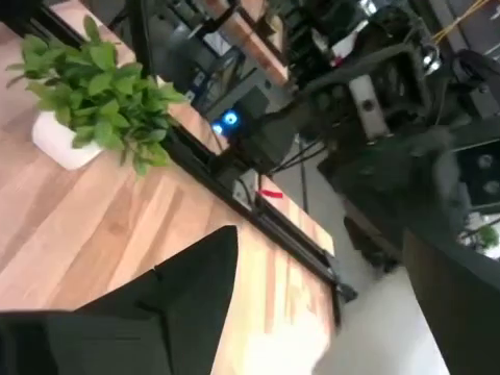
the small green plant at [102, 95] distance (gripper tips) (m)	0.30
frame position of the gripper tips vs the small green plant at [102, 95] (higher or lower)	lower
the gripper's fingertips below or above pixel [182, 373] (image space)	above
